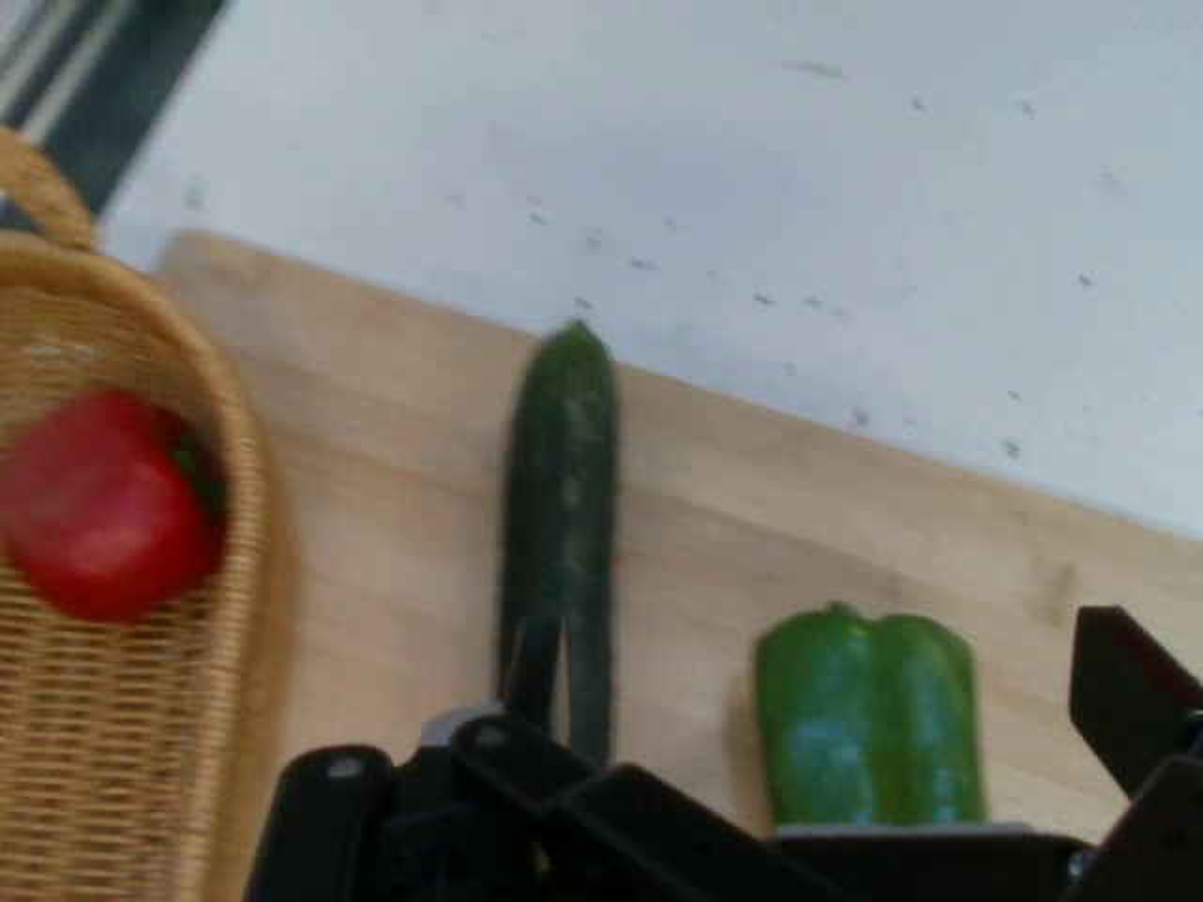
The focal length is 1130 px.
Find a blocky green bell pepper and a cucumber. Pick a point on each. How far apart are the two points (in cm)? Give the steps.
Blocky green bell pepper: pixel (873, 715), depth ≈ 33.0 cm
Cucumber: pixel (559, 508), depth ≈ 37.4 cm
Offset in the image plane ≈ 10.9 cm
Depth offset = 37.4 − 33.0 = 4.4 cm
Total distance = √(offset in the image plane² + depth offset²) = √(10.9² + 4.4²) = 11.8 cm
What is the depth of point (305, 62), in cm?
56.5
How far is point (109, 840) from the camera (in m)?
0.382
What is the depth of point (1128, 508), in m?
0.398
